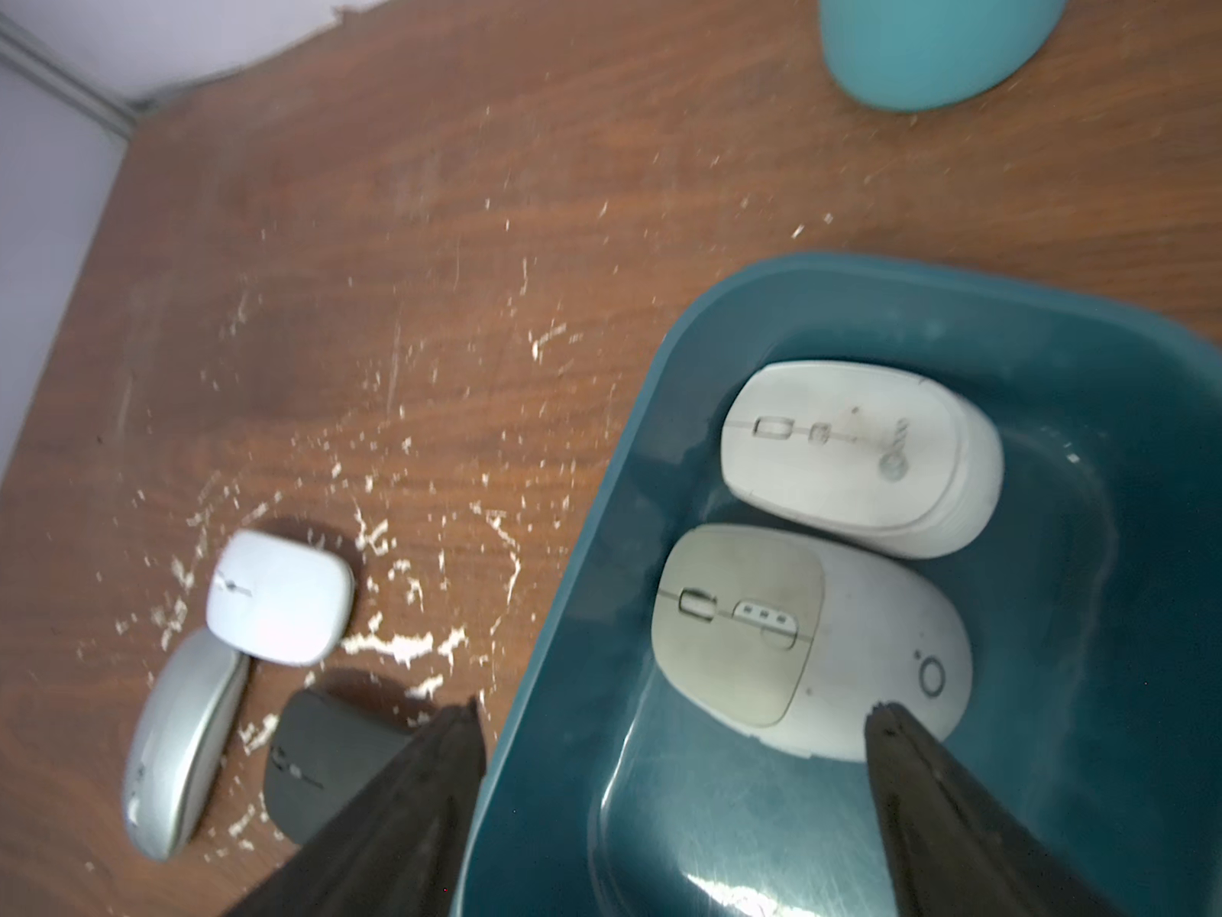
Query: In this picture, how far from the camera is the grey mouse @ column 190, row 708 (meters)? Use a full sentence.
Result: The camera sees the grey mouse @ column 190, row 708 at a depth of 0.279 meters.
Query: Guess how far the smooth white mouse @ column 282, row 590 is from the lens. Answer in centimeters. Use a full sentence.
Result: The smooth white mouse @ column 282, row 590 is at a depth of 27.5 centimeters.
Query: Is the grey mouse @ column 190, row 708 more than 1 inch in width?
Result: Yes
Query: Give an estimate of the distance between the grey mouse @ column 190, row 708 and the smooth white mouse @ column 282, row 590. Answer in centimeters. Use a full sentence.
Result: The distance separating the grey mouse @ column 190, row 708 and the smooth white mouse @ column 282, row 590 is roughly 8.0 centimeters.
